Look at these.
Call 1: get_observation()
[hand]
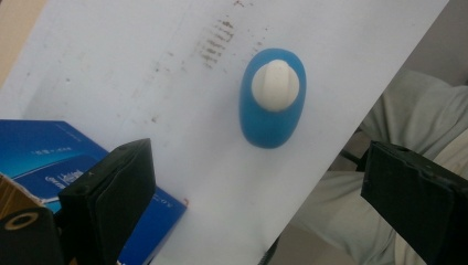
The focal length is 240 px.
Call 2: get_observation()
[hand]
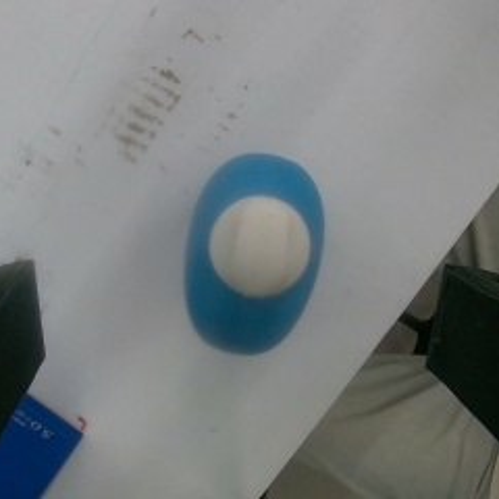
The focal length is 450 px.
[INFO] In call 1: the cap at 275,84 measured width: 0.031 m
